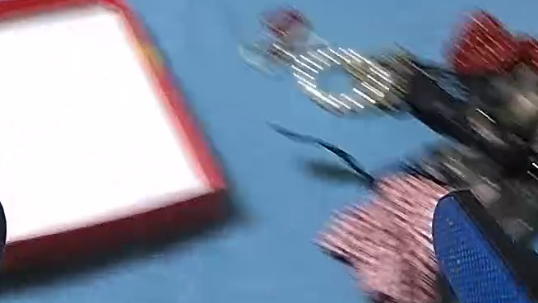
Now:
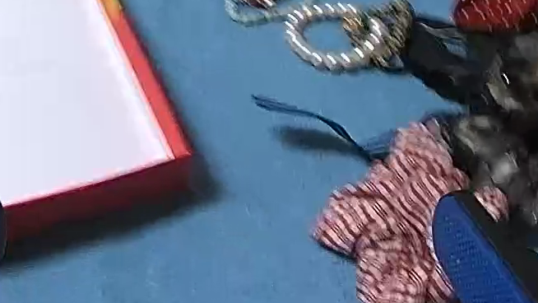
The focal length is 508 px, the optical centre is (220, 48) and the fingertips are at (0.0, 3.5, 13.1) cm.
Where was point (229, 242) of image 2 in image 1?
[257, 257]
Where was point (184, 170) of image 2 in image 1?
[218, 199]
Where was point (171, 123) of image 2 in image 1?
[206, 159]
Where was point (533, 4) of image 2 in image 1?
[517, 49]
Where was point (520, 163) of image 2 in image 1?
[502, 188]
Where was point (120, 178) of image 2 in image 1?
[159, 206]
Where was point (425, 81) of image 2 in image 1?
[424, 121]
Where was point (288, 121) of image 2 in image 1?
[306, 153]
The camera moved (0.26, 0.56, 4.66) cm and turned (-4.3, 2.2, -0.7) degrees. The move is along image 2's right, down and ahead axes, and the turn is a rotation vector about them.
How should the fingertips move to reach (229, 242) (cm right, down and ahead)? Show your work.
Same point in image 1: (257, 257)
Lens distortion: too large to triangulate
Depth by eye ≈ 21.4 cm
Right of the camera ≈ 0.4 cm
Down from the camera ≈ 8.6 cm
From the fingertips = (right, down, depth) − fingertips = (0.4, 8.6, 21.4) − (0.0, 3.5, 13.1) = (0.4, 5.1, 8.3) cm
Would the fingertips close on that exact spot? no
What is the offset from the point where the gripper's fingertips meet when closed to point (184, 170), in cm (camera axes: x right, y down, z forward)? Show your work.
Same point in image 1: (218, 199)
Lens distortion: too large to triangulate
Depth by eye ≈ 22.3 cm
Right of the camera = (x − centre x) × depth ÷ focal length = (184 − 220) × 22.3 ÷ 508 = -1.6 cm
Down from the camera = (y − centre y) × depth ÷ focal length = (170 − 48) × 22.3 ÷ 508 = 5.4 cm
From the fingertips = (right, down, depth) − fingertips = (-1.6, 5.4, 22.3) − (0.0, 3.5, 13.1) = (-1.6, 1.9, 9.2) cm
Would the fingertips close on that exact spot? no
